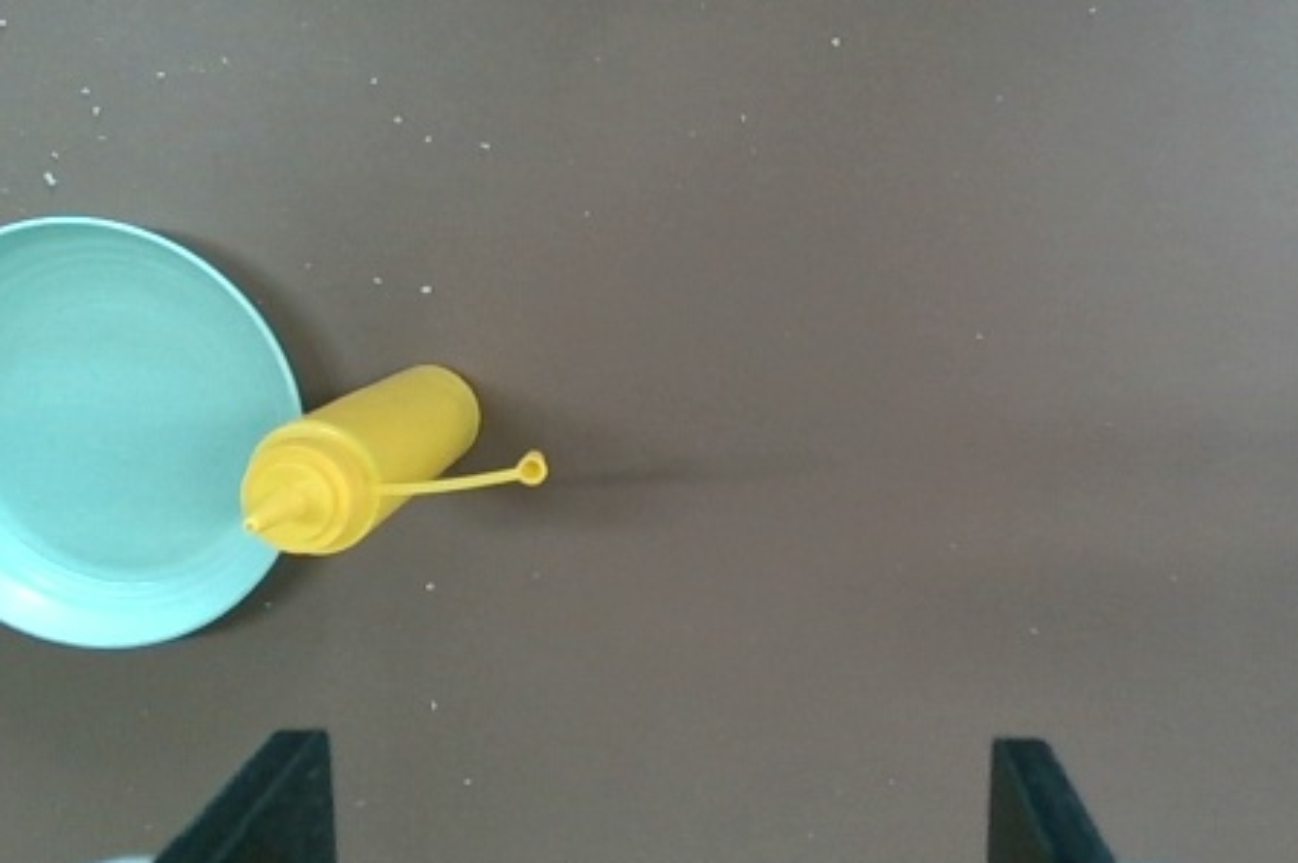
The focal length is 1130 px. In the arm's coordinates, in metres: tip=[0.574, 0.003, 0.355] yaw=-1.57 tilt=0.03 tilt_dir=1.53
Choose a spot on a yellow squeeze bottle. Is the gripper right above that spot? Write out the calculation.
Yellow squeeze bottle: pixel (337, 467)
Going straight down, the gripper lands at: (736, 397)
Error right in the picture ≈ -0.132 m
Error up in the picture ≈ -0.002 m
Picture right, in the arm's axes = (cos(yaw), sin(yaw)) = (cos(-1.57), sin(-1.57)) = (0.001, -1.000)
Picture up, in the arm's axes = (-sin(yaw), cos(yaw)) = (1.000, 0.001)
Move = error right × picture right + error up × picture up = -0.132 × (0.001, -1.000) + (-0.002) × (1.000, 0.001) = (-0.002, 0.132) m
New position = tip + move = (0.574, 0.003) + (-0.002, 0.132) = (0.572, 0.135) m
Distance to move = √((-0.002)² + 0.132²) = 0.132 m
Lined up (within 0.02 m)? 0.132 ≥ 0.02, so no
